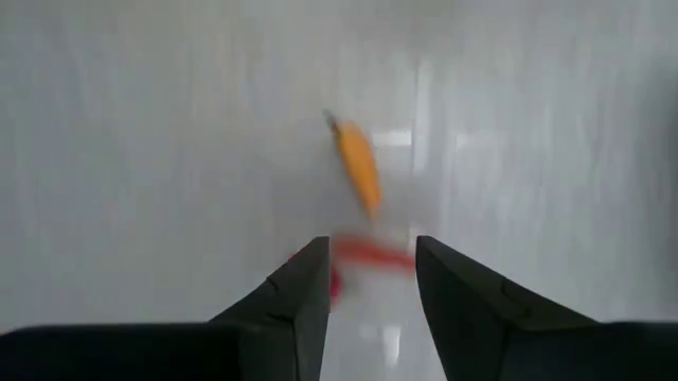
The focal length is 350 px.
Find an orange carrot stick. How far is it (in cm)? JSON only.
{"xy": [356, 168], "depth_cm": 19.7}
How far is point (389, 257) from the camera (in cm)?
21.1
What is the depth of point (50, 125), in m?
0.21
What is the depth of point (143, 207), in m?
0.21
